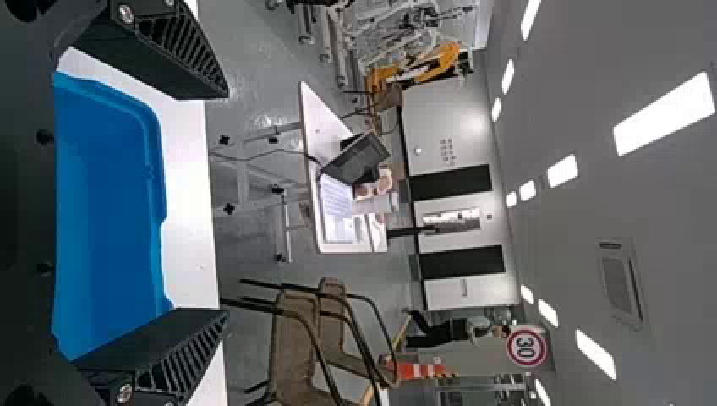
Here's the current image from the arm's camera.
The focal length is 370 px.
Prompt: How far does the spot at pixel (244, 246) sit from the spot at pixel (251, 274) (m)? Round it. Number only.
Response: 0.17

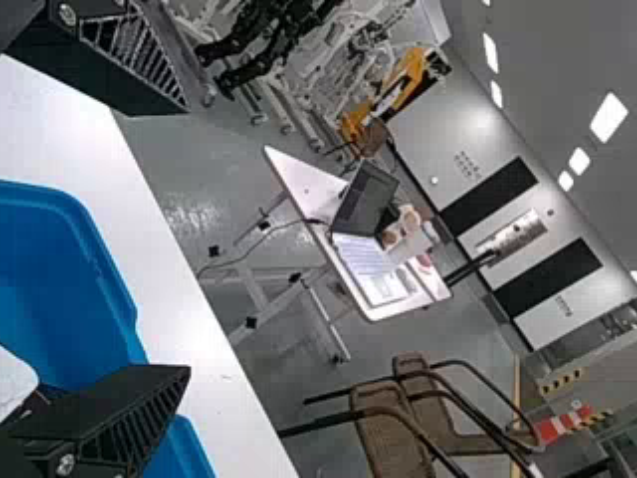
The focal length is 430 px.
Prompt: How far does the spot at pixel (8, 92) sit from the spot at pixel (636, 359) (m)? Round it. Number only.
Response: 8.38

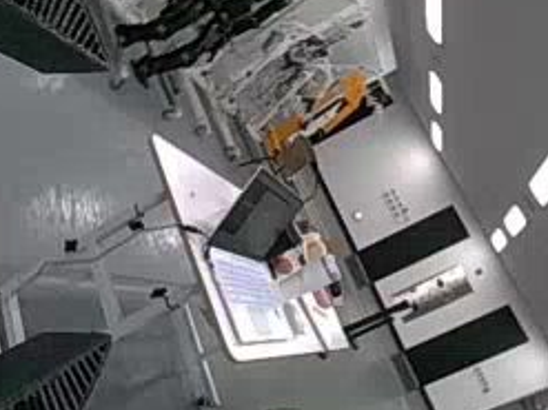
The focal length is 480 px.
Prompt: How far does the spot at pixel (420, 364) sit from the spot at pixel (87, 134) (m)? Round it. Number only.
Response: 8.61

